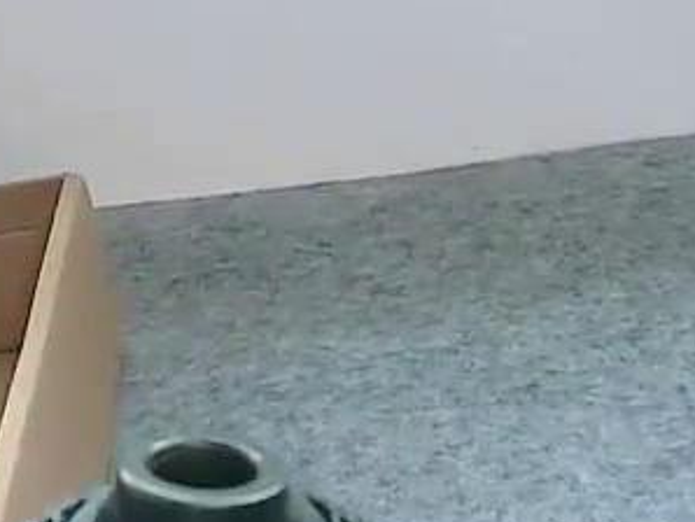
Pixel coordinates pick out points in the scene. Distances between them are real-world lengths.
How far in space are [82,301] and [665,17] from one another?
26.6 centimetres

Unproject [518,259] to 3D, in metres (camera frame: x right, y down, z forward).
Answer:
(0.067, 0.000, 0.411)

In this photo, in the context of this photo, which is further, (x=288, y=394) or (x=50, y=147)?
(x=50, y=147)

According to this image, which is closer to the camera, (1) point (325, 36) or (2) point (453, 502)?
(2) point (453, 502)

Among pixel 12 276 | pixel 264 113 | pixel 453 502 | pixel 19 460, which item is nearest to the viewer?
pixel 19 460

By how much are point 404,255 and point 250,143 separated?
91 mm

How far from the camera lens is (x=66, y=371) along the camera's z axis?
29.3cm

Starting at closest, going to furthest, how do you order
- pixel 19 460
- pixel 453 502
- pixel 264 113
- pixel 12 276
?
pixel 19 460, pixel 453 502, pixel 12 276, pixel 264 113

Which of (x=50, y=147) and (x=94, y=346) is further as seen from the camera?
(x=50, y=147)

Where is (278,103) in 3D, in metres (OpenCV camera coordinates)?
(-0.030, -0.067, 0.454)

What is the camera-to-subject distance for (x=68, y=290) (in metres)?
0.31

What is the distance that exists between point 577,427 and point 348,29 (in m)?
0.20

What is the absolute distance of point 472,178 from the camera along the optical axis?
1.558 ft

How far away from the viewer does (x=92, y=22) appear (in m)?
0.43

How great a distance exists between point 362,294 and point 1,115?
0.584 feet

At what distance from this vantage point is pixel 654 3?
0.44 m

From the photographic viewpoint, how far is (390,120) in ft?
1.51

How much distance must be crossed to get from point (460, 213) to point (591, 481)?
0.17 m

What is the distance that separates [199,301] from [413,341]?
94 mm

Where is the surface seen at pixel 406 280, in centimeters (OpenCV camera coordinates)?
(2.3, 0.8, 40.9)

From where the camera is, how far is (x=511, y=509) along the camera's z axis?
297 millimetres

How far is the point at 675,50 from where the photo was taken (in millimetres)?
448

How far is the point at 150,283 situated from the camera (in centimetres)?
43.5
